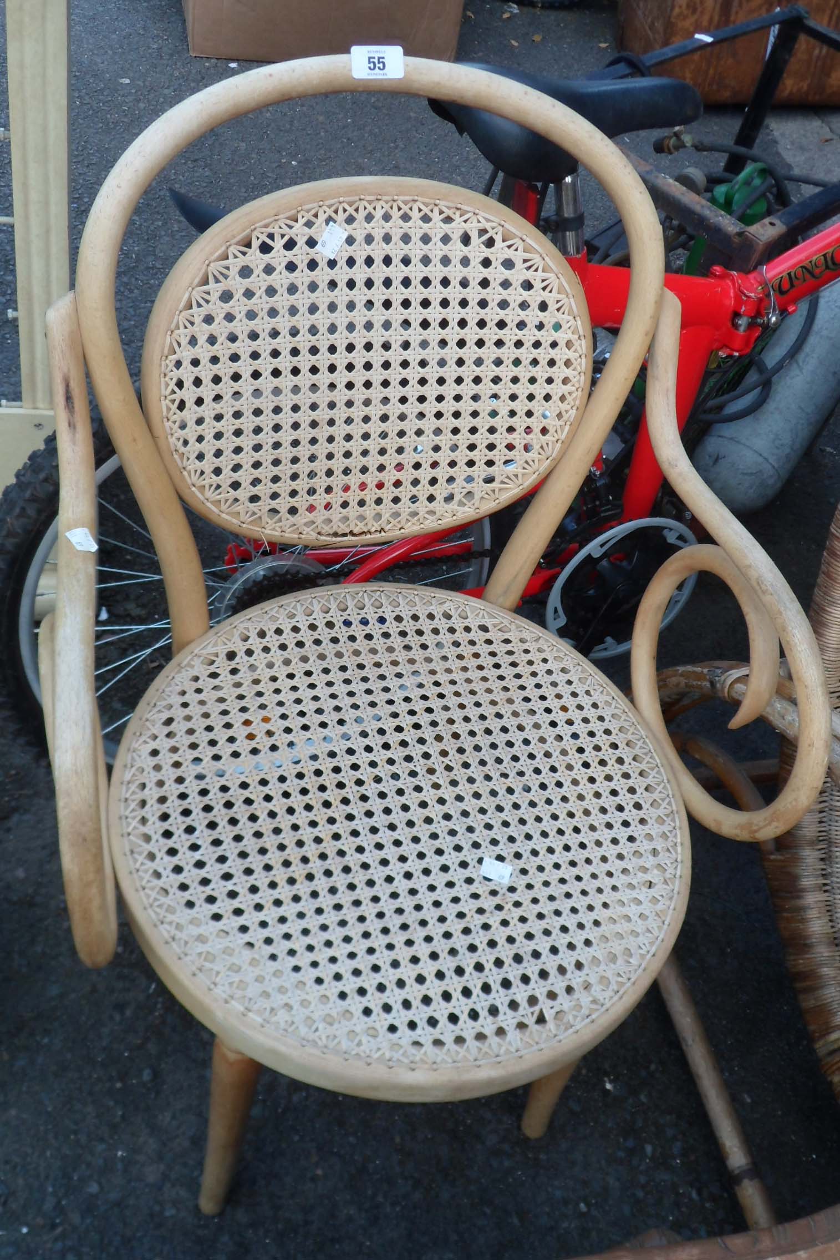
<question>Give me the width of the cane chair back at (424, 289), please.</question>
<answer>about 429 mm</answer>
<question>800 mm wide hole, the round woven seat at (393, 837) pass or not
Return a boolean.</question>
<answer>true</answer>
<question>Give an estimate of the overall length of the bentwood armrest at (75, 657).</question>
<answer>about 415 mm</answer>
<question>Camera distance of the round woven seat at (393, 837)?</question>
<answer>about 942 mm</answer>
